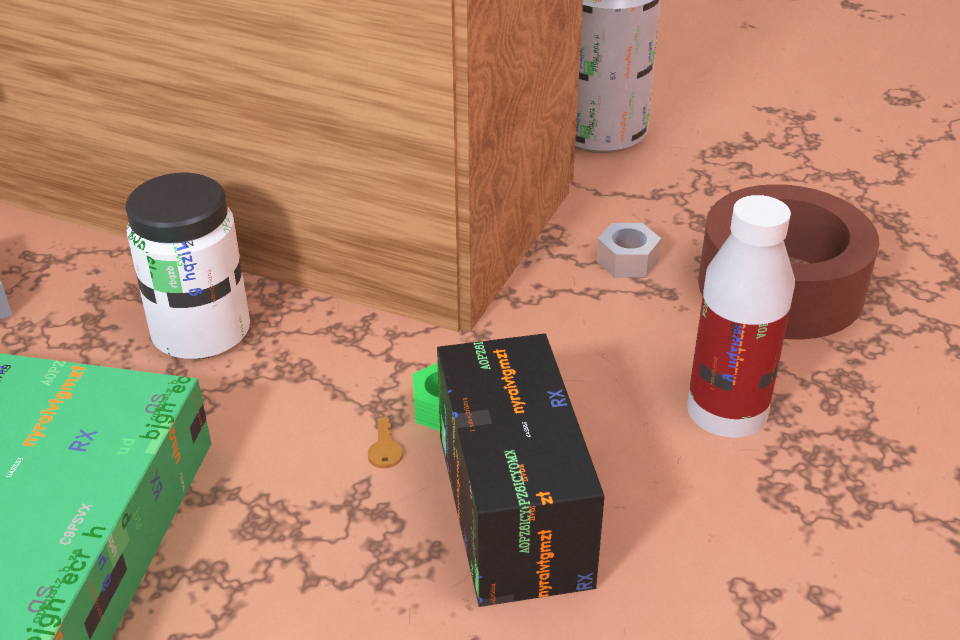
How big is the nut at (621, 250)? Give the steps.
Actual span ≈ 4.3 cm
Edges: (597, 250), (659, 250)
Span in the image = 659 − 597 = 62 px
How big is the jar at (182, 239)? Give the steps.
Actual span ≈ 11.8 cm
Edges: (168, 174), (210, 357)
Span in the image = √((210 − 168)² + (357 − 174)²) = 188 px
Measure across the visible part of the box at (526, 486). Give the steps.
Actual span ≈ 14.3 cm
Edges: (493, 340), (551, 595)
Span in the image = √((551 − 493)² + (595 − 340)²) = 262 px
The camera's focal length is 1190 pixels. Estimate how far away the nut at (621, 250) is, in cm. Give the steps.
Distance = focal length × actual span ÷ span in the image = 1190 × 4.3 ÷ 62 = 82.5 cm
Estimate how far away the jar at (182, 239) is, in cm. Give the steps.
Distance = focal length × actual span ÷ span in the image = 1190 × 11.8 ÷ 188 = 74.7 cm
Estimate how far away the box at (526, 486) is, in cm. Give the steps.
Distance = focal length × actual span ÷ span in the image = 1190 × 14.3 ÷ 262 = 65.0 cm
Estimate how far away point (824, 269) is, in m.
0.762
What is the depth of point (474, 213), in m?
0.739
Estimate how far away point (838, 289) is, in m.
0.761
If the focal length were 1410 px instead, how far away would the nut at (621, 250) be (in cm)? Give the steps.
Distance = focal length × actual span ÷ span in the image = 1410 × 4.3 ÷ 62 = 97.8 cm
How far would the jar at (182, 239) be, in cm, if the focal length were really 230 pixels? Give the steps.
Distance = focal length × actual span ÷ span in the image = 230 × 11.8 ÷ 188 = 14.4 cm
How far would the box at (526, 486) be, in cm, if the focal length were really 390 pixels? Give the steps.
Distance = focal length × actual span ÷ span in the image = 390 × 14.3 ÷ 262 = 21.3 cm
